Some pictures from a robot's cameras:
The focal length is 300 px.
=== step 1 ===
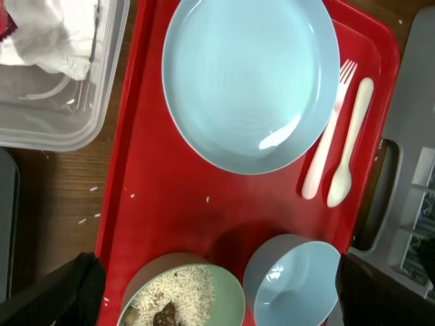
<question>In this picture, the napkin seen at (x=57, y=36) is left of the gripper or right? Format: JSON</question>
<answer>{"result": "left"}</answer>
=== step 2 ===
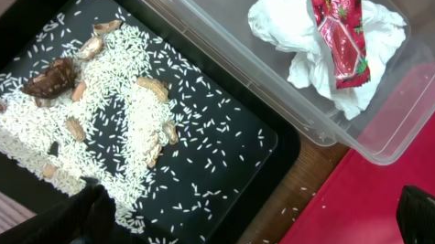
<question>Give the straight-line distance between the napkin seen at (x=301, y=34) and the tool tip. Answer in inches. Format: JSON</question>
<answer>{"result_in": 8.5}</answer>
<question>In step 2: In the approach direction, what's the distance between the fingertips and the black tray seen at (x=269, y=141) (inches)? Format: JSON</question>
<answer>{"result_in": 7.7}</answer>
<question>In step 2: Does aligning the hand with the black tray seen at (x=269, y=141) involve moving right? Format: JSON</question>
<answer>{"result": true}</answer>
